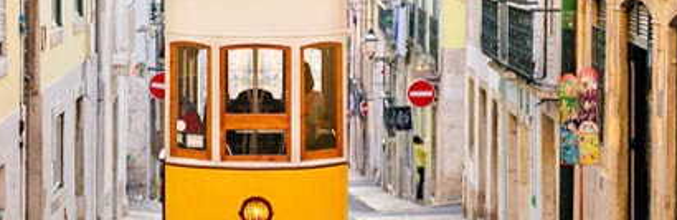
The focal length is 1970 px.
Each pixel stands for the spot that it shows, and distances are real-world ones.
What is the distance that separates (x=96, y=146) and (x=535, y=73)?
6621 millimetres

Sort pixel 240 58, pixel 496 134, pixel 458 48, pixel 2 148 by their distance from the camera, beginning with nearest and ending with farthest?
pixel 240 58
pixel 2 148
pixel 496 134
pixel 458 48

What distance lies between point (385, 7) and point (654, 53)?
2903 cm

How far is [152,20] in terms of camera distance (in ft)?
118

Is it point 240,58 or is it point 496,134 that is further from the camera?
point 496,134

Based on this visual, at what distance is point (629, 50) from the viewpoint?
18607mm

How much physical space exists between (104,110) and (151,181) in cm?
976

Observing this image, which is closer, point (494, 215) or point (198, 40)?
point (198, 40)

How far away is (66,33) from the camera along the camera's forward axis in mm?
23171

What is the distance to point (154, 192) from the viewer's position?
37.4 metres

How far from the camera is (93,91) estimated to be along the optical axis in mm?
26066

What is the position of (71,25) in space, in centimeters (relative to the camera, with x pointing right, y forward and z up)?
(-320, 2358, 101)

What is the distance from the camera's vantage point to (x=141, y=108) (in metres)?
35.7

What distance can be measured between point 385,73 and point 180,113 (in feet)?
98.1

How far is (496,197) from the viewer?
27309 mm

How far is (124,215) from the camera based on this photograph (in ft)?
101

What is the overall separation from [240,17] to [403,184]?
26.1 meters

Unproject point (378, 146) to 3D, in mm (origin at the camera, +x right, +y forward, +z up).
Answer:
(969, 47373, -871)

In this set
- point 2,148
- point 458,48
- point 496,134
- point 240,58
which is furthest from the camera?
point 458,48

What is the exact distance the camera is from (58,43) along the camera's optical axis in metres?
22.4

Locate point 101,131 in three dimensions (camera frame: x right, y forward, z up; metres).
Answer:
(-3.24, 26.91, -0.29)

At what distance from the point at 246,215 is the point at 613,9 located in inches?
209

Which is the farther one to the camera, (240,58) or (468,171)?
(468,171)
